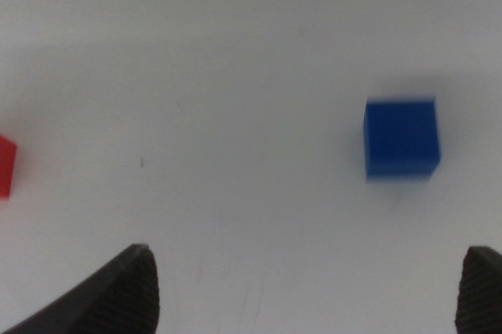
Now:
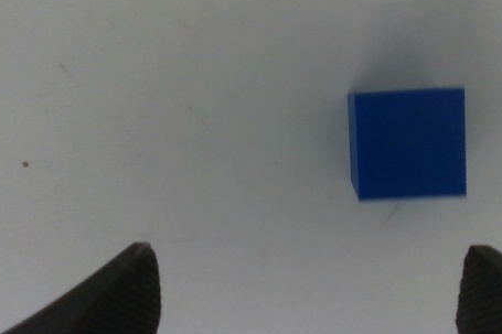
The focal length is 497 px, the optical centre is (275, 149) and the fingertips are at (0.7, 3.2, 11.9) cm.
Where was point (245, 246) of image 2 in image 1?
[289, 225]
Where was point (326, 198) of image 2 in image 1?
[348, 194]
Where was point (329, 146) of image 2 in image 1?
[351, 159]
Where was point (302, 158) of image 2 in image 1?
[332, 165]
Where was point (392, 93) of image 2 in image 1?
[389, 103]
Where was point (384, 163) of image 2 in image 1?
[386, 144]
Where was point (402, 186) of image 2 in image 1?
[398, 159]
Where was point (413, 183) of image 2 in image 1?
[405, 156]
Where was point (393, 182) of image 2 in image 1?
[392, 156]
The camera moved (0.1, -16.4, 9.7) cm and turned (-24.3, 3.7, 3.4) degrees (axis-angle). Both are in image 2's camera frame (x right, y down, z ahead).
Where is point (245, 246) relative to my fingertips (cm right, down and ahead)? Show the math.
In image 1: (289, 225)
Lens distortion: small
Corrected for the turn = (289, 225) rotated by (24.3, -3.7, -3.4) degrees = (255, 10)
Disparity in y = 10 - 246 = -236 px
Pixels from centre = 10 - 149 = -139 px
Depth = (focal length × move down - pixels from centre × move ahead) / disparity = (497 × (-16.4) - (-139) × 9.7) / (-236) = (-8150.8 - (-1348.3)) / (-236) = -6802.5 / (-236) = 28.8 cm
Right of the camera = (x - centre x) × depth / focal length = (245 - 275) × 28.8 / 497 = -1.7 cm
Down from the camera = (y - centre y) × depth / focal length = (246 - 149) × 28.8 / 497 = 5.6 cm
From the fingertips = (right, down, depth) - fingertips = (-1.7, 5.6, 28.8) - (0.7, 3.2, 11.9) = (-2.4, 2.4, 16.9) cm
Is that point where the fingertips would close? no
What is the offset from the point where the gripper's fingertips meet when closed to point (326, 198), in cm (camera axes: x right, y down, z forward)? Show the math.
In image 1: (348, 194)
Lens distortion: small
Corrected for the turn = (348, 194) rotated by (24.3, -3.7, -3.4) degrees = (314, -27)
Disparity in y = -27 - 198 = -225 px
Pixels from centre = -27 - 149 = -176 px
Depth = (focal length × move down - pixels from centre × move ahead) / disparity = (497 × (-16.4) - (-176) × 9.7) / (-225) = (-8150.8 - (-1707.2)) / (-225) = -6443.6 / (-225) = 28.6 cm
Right of the camera = (x - centre x) × depth / focal length = (326 - 275) × 28.6 / 497 = 2.9 cm
Down from the camera = (y - centre y) × depth / focal length = (198 - 149) × 28.6 / 497 = 2.8 cm
From the fingertips = (right, down, depth) - fingertips = (2.9, 2.8, 28.6) - (0.7, 3.2, 11.9) = (2.2, -0.4, 16.7) cm
Is that point where the fingertips would close? no
